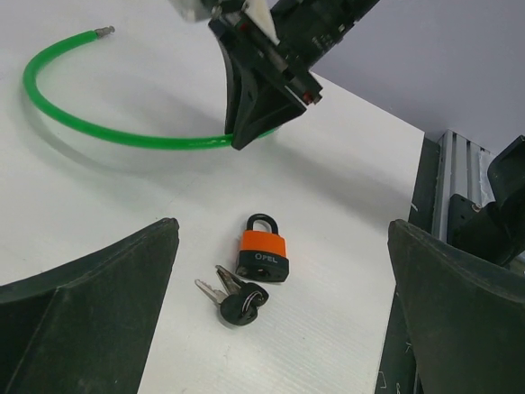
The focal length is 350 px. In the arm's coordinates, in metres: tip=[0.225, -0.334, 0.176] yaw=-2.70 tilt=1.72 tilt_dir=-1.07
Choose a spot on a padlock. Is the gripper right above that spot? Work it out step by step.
Padlock: pixel (263, 262)
Spot straight below the gripper: (207, 370)
Error right in the image: about 0.029 m
Error up in the image: about 0.082 m
Image right, in the arm's axes = (cos(yaw), sin(yaw)) = (cos(-2.70), sin(-2.70)) = (-0.904, -0.427)
Image up, in the arm's axes = (-sin(yaw), cos(yaw)) = (0.427, -0.904)
Move = error right * image right + error up * image up = 0.029 * (-0.904, -0.427) + 0.082 * (0.427, -0.904) = (0.009, -0.087) m
Goal = tip + move = (0.225, -0.334) + (0.009, -0.087) = (0.234, -0.421) m
Length of the move = sqrt(0.009^2 + (-0.087)^2) = 0.087 m
Lined up (within 0.02 m)? 0.087 >= 0.02, so no
